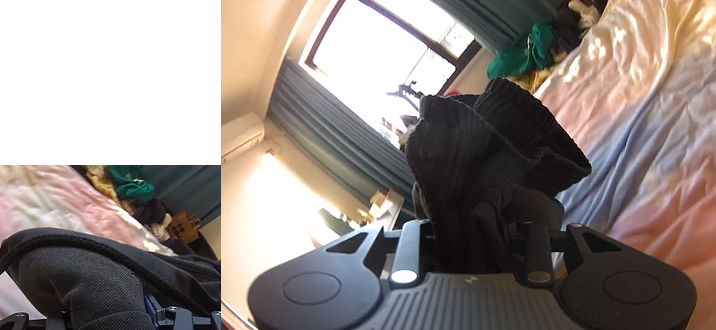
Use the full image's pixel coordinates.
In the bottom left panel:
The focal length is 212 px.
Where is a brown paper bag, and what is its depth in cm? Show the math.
Position in the image: (185, 229)
Edges: (172, 216), (191, 242)
Span in the image = √((191 - 172)² + (242 - 216)²) = 32 px
Real span ≈ 31.6 cm
Distance = focal length × real span / span in the image = 212 × 31.6 / 32 = 209.4 cm
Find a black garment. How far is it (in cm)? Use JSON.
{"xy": [96, 276], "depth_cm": 10.0}
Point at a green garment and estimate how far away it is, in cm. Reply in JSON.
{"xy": [129, 172], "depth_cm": 165.3}
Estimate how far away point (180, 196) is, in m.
2.011
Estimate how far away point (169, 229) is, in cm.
189.4
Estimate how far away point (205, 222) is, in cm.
228.2
